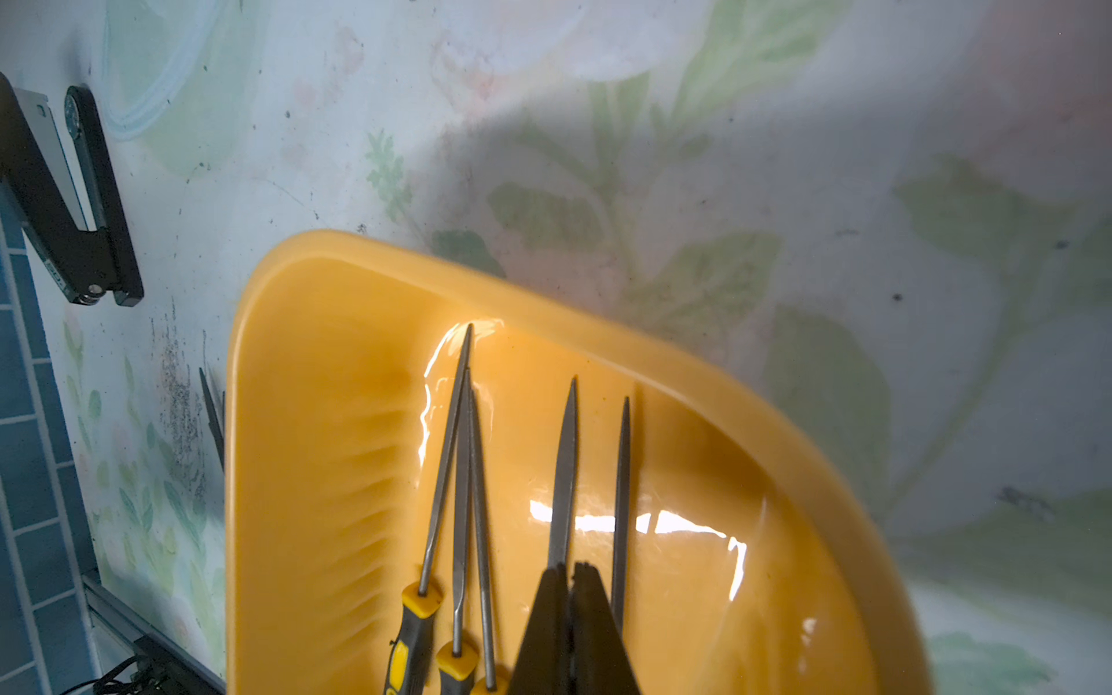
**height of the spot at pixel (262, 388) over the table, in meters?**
Relative to the table, the height of the spot at pixel (262, 388) is 0.063 m.

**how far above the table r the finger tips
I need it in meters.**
To bring its tips level with the table, the hand must descend 0.045 m.

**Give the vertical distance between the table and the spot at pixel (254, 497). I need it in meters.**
The spot at pixel (254, 497) is 0.064 m above the table.

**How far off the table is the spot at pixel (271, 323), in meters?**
Measured up from the table, the spot at pixel (271, 323) is at 0.063 m.

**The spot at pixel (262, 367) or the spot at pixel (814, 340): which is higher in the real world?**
Of the spot at pixel (262, 367) and the spot at pixel (814, 340), the spot at pixel (262, 367) is higher.

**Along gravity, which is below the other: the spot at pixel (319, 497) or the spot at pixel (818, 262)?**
Of the spot at pixel (319, 497) and the spot at pixel (818, 262), the spot at pixel (818, 262) is lower.

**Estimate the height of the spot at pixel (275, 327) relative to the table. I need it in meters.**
Measured up from the table, the spot at pixel (275, 327) is at 0.062 m.

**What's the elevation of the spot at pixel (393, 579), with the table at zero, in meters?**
Relative to the table, the height of the spot at pixel (393, 579) is 0.015 m.

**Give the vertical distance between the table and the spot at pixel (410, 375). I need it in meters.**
Measured up from the table, the spot at pixel (410, 375) is at 0.016 m.

